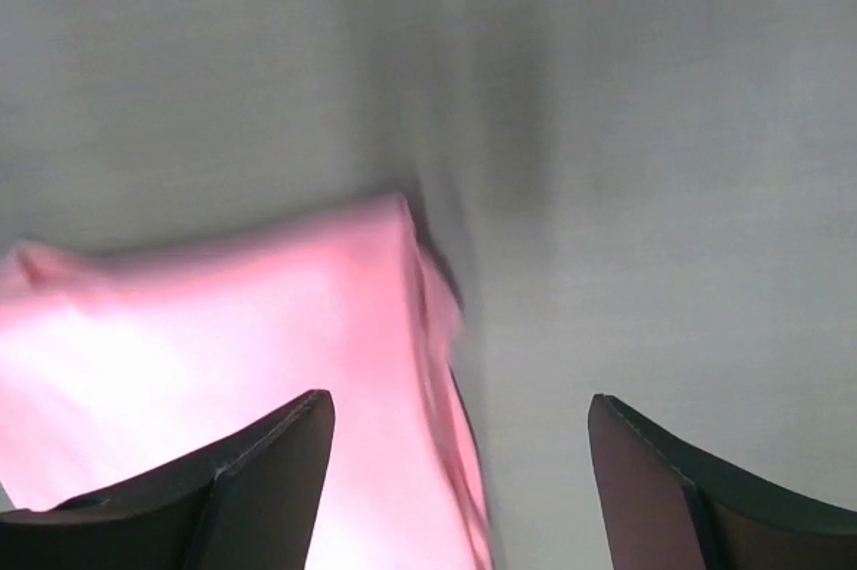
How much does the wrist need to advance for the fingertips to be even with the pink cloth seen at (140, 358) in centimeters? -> 5.8 centimeters.
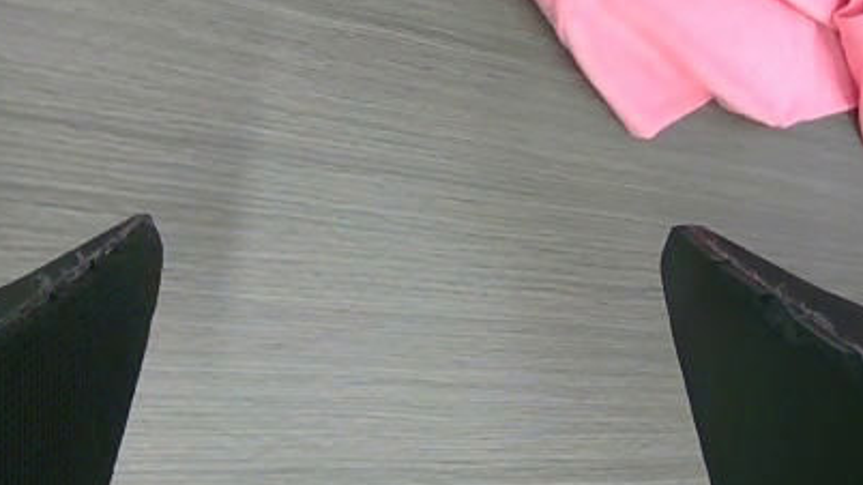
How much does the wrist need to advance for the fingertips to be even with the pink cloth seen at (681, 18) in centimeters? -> 24.7 centimeters.
